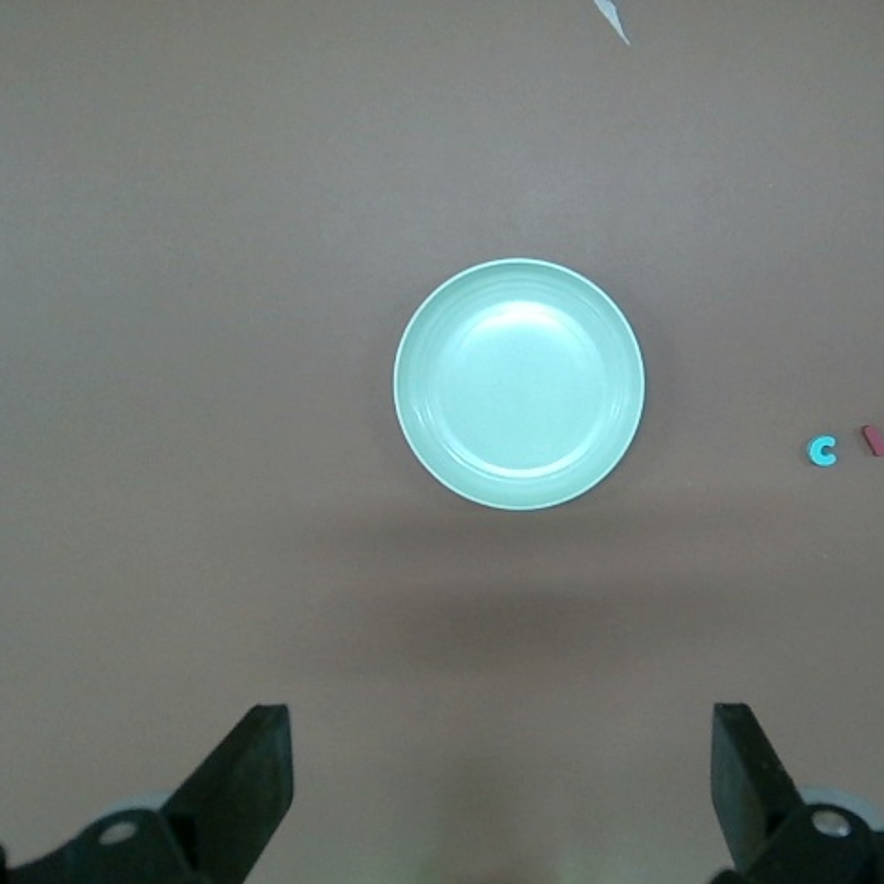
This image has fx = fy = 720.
Vertical misalignment, gripper frame, to the green plate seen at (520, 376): how much and which way? Report lengths in millimeters. up 85 mm
How far does the hand need to go straight ahead to be even with the green plate? Report lengths in millimeters. 426 mm
